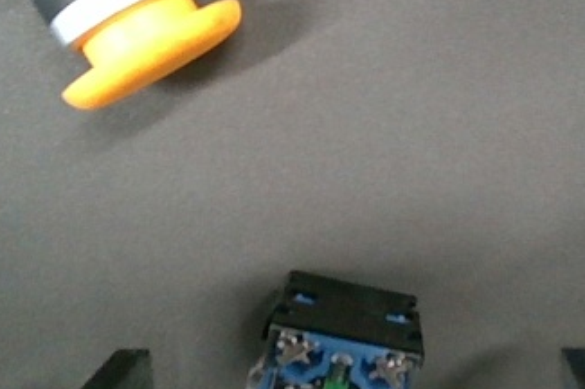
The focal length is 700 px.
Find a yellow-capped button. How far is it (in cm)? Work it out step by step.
Position in the image: (164, 31)
Edges: (129, 9), (164, 74)
Size in pixels = sqrt((164 - 129)**2 + (74 - 9)**2) = 74 px
True size ~ 1.4 cm
Depth = focal length * true size / size in pixels = 700 * 1.4 / 74 = 13.2 cm
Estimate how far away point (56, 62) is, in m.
0.16
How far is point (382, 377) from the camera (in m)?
0.15
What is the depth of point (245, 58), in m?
0.16
